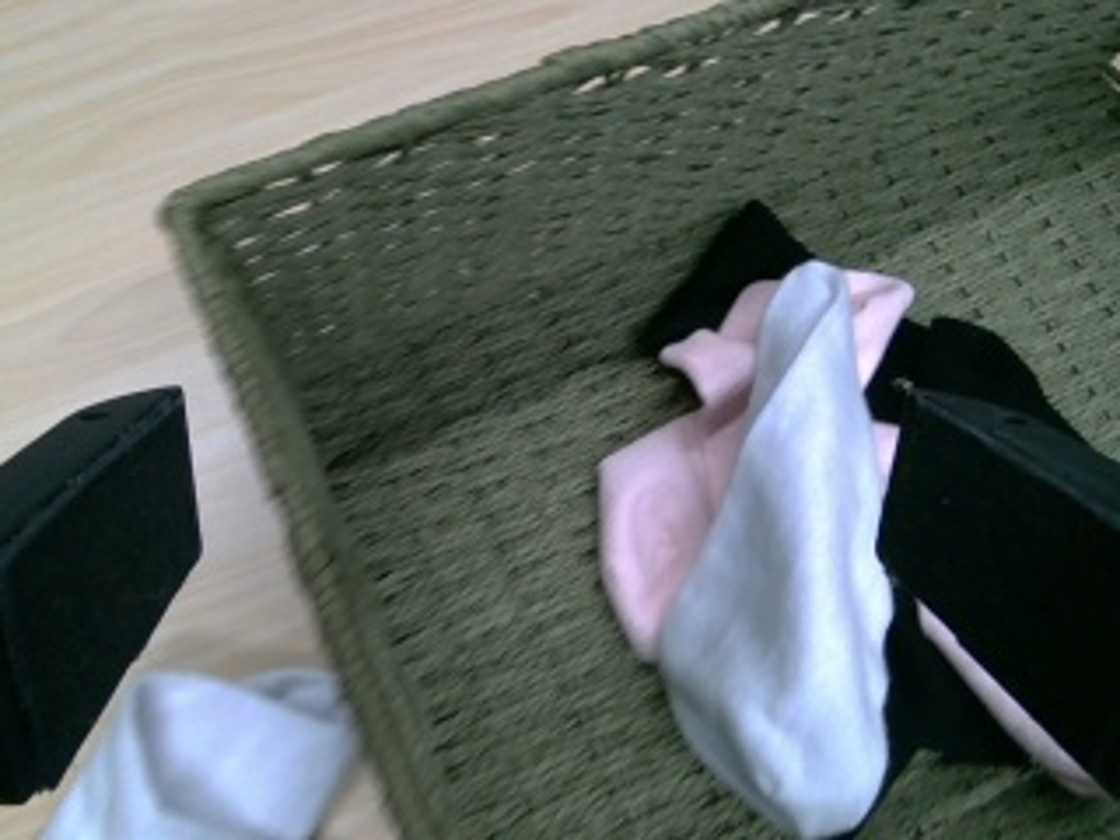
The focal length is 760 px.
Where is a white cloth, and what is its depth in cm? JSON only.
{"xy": [225, 757], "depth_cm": 21.5}
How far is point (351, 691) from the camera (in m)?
0.14
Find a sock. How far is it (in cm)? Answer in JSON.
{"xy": [750, 253], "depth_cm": 28.2}
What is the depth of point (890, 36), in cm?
22.8
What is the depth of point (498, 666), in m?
0.25
